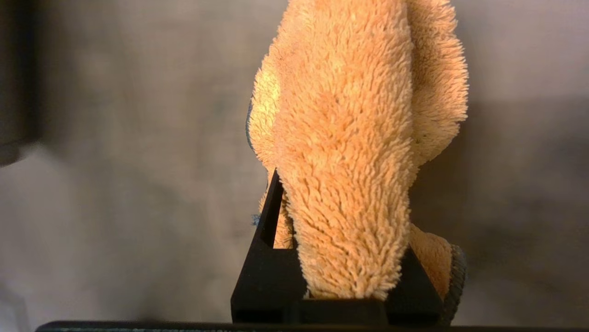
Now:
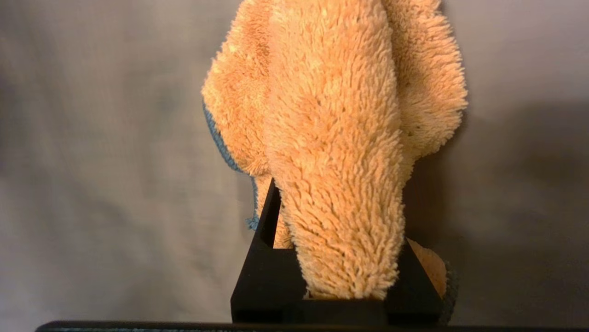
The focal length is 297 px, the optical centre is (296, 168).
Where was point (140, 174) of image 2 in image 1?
[193, 161]
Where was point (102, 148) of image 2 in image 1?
[164, 141]
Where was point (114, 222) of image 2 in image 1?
[165, 203]
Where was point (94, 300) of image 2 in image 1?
[134, 275]
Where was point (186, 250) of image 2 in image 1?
[225, 223]
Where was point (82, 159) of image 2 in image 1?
[145, 150]
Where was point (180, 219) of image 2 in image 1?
[223, 196]
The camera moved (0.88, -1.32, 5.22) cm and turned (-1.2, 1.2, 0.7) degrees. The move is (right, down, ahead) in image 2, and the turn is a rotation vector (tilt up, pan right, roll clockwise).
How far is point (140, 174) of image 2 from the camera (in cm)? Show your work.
In image 1: (193, 161)
Lens distortion: small
With the camera's turn undone = (193, 161) rotated by (1.2, -1.2, -0.7) degrees = (186, 156)
Parallax in x = 186 - 140 = 46 px
Pixels from centre = 186 - 296 = -110 px
Depth = (focal length * move right - pixels from centre * move ahead) / parallax = (297 * 0.88 - (-110) * 5.22) / 46 = (261.36 - (-574.2)) / 46 = 835.56 / 46 = 18.2 cm
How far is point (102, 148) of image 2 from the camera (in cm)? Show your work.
In image 1: (164, 141)
Lens distortion: small
With the camera's turn undone = (164, 141) rotated by (1.2, -1.2, -0.7) degrees = (156, 136)
Parallax in x = 156 - 102 = 54 px
Pixels from centre = 156 - 296 = -140 px
Depth = (focal length * move right - pixels from centre * move ahead) / parallax = (297 * 0.88 - (-140) * 5.22) / 54 = (261.36 - (-730.8)) / 54 = 992.16 / 54 = 18.4 cm
